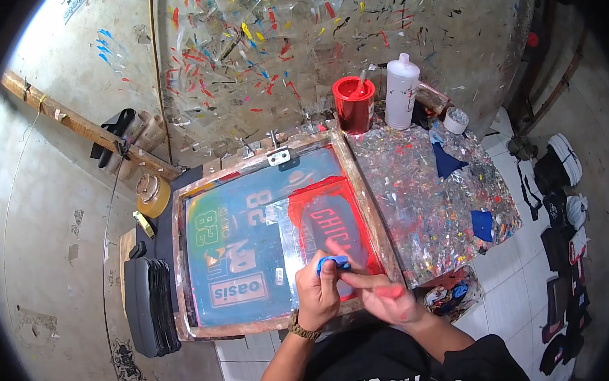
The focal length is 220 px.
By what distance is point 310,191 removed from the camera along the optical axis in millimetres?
549

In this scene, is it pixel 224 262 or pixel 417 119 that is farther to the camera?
pixel 417 119

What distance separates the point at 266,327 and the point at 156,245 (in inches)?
19.29

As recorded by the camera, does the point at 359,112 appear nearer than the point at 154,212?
Yes

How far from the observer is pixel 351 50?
1.594ft

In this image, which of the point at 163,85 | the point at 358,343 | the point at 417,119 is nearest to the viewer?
the point at 358,343

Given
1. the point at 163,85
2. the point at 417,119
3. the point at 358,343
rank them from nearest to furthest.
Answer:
the point at 358,343 < the point at 163,85 < the point at 417,119

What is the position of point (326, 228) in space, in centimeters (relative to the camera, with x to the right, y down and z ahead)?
(5.1, 8.9, 50.2)

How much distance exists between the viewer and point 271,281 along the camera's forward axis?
466mm

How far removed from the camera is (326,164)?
585 mm

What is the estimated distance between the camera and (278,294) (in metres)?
0.45

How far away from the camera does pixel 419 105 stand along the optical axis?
56.6cm

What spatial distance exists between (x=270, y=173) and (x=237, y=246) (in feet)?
0.73

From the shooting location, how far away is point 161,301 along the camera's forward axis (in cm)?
45.5

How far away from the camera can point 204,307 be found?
0.47 m

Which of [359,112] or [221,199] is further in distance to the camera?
[221,199]

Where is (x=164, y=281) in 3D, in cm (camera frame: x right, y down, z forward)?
(-42.3, 26.5, 50.0)

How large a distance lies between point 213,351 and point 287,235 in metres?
1.09

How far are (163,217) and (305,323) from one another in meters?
0.63

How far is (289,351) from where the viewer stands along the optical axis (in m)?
0.27

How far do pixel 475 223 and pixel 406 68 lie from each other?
16.67 inches

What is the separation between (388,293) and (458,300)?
0.90 m

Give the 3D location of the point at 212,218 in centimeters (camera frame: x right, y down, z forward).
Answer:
(-26.7, 8.0, 58.2)
